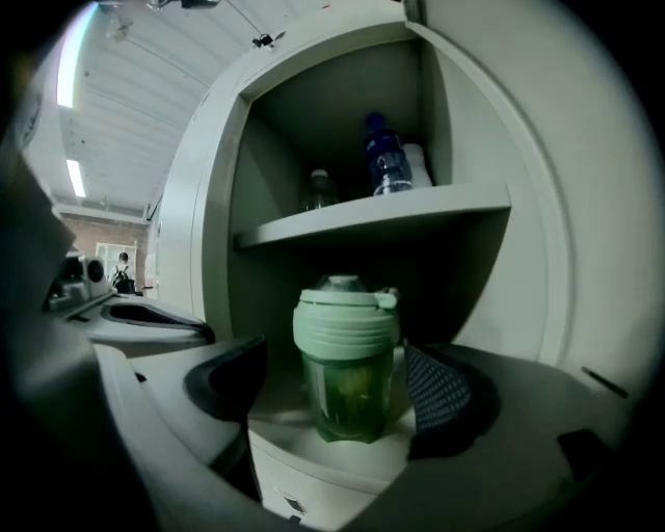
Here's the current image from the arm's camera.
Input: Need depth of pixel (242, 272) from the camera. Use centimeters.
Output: ~19.3 centimeters
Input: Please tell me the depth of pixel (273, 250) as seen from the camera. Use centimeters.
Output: ~25.0 centimeters
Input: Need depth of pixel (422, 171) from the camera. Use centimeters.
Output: ~25.4 centimeters
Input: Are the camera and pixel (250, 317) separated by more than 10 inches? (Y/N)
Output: N
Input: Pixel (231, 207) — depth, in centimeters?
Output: ~17.7 centimeters
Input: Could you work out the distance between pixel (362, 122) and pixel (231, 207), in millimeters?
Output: ~284 millimeters
